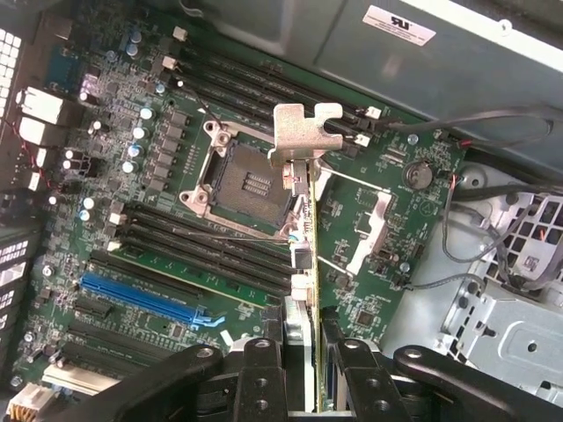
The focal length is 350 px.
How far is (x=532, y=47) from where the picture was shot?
114 millimetres

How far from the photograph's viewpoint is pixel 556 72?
12.0cm

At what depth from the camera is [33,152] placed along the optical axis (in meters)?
0.242

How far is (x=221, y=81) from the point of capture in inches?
9.89

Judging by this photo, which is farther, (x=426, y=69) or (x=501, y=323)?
(x=501, y=323)

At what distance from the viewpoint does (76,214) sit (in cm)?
26.4

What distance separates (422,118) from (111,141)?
234 millimetres

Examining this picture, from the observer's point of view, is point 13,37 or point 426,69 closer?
point 426,69

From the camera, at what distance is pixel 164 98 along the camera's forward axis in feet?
0.831

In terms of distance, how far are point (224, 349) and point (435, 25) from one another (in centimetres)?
26.2

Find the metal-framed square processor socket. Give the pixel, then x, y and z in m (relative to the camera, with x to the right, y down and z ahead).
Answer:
(242,181), at (-0.029, -0.026, 0.262)

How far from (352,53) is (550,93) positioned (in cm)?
10.0

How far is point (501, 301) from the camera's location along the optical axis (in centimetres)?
20.1

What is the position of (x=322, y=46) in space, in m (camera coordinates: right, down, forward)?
(0.025, -0.101, 0.205)

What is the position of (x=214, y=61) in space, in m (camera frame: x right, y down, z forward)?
(-0.048, -0.112, 0.249)

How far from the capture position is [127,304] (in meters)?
0.277

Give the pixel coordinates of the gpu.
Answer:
(303, 236)

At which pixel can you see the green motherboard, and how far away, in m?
(149, 131), 0.256 m

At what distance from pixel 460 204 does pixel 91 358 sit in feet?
1.085

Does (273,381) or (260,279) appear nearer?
(273,381)
